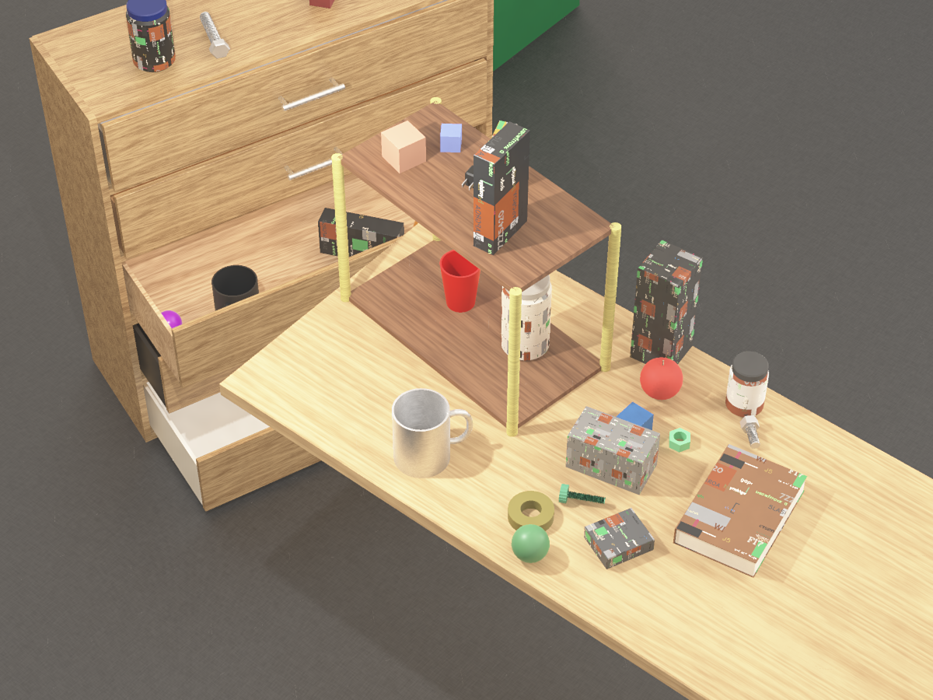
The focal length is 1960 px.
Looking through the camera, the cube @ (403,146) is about 3.0 meters away.
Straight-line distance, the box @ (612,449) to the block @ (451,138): 0.5 meters.
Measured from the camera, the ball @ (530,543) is 2.9 meters away.
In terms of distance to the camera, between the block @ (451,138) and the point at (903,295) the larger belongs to the point at (903,295).
